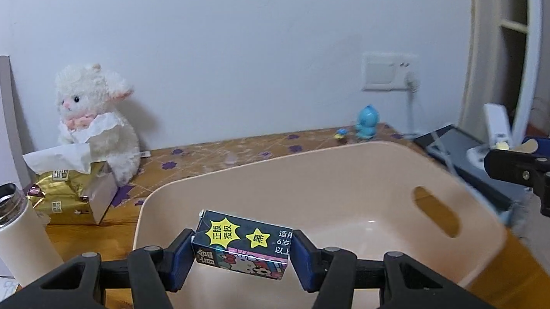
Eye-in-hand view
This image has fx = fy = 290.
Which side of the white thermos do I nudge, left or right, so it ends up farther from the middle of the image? Right.
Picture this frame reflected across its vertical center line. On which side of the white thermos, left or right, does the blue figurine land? Left.
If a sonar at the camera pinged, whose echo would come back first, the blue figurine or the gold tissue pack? The gold tissue pack.
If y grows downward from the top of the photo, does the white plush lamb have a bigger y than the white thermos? No.
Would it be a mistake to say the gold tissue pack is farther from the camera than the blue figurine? Yes.
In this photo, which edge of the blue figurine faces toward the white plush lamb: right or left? Left.
